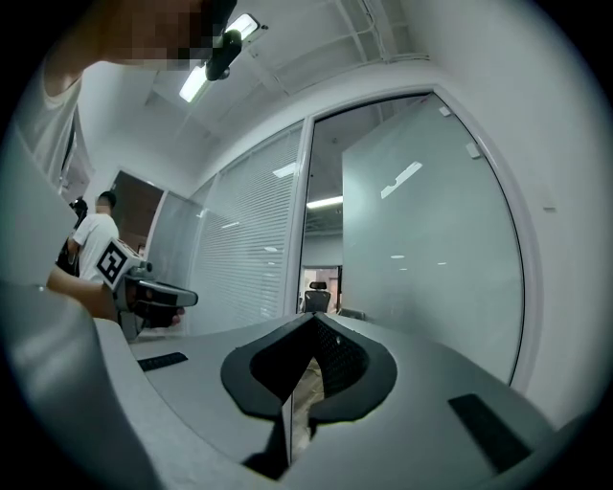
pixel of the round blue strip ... not found
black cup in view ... false
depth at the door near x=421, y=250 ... 349 mm
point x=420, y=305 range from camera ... 321 mm
